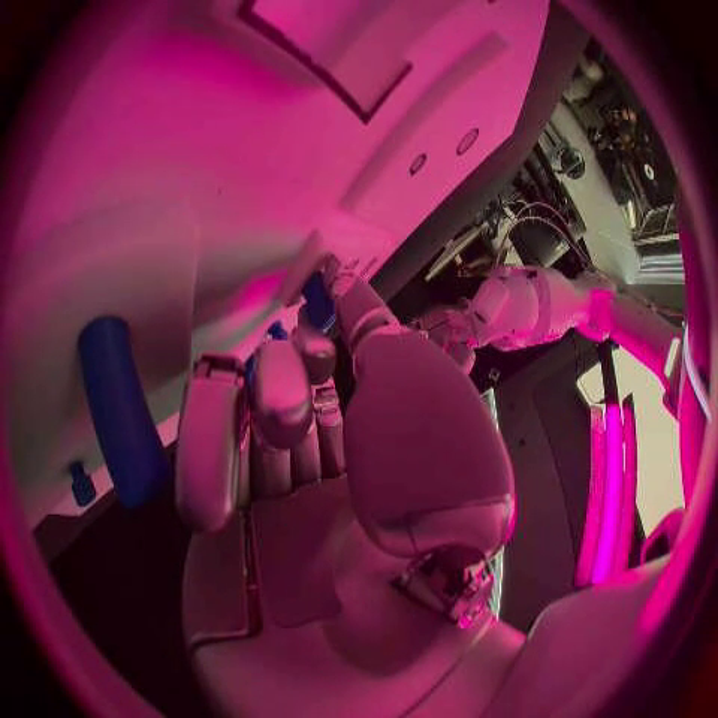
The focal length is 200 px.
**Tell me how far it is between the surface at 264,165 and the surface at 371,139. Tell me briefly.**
Roughly 1.9 in.

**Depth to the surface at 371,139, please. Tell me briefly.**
Roughly 2.7 in.

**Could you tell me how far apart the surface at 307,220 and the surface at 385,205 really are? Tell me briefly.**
2.4 in or so.

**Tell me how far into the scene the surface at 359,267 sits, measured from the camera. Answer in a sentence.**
Its depth is about 7.0 in.

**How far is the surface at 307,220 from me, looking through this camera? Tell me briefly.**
Estimated at 3.5 in.

